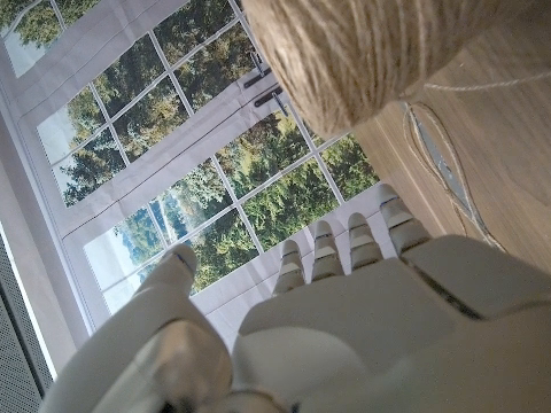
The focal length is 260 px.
Question: How far does the camera sit from the surface at [21, 306]? Use a full sentence.
Answer: Along the camera's viewing axis, the surface at [21, 306] is 118.1 cm out.

Question: Which of these is closer to the viewer: the surface at [93, 110] or the surface at [497, 168]? Use a full sentence.
Answer: In the comparison between the surface at [93, 110] and the surface at [497, 168], the closer to the camera is the surface at [497, 168].

Question: Between the surface at [319, 63] and the surface at [191, 244], what's closest to the camera? Use a full sentence.
Answer: Between the surface at [191, 244] and the surface at [319, 63], the nearer to the camera turns out to be the surface at [319, 63].

